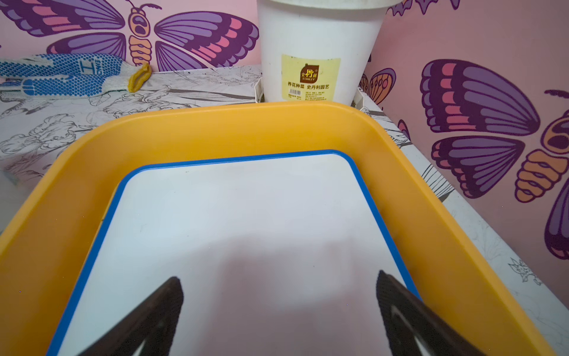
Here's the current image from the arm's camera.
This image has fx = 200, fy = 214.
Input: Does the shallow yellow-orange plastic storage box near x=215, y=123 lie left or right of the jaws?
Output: left
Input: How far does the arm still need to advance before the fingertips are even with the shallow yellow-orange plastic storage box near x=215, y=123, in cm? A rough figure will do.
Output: roughly 12 cm
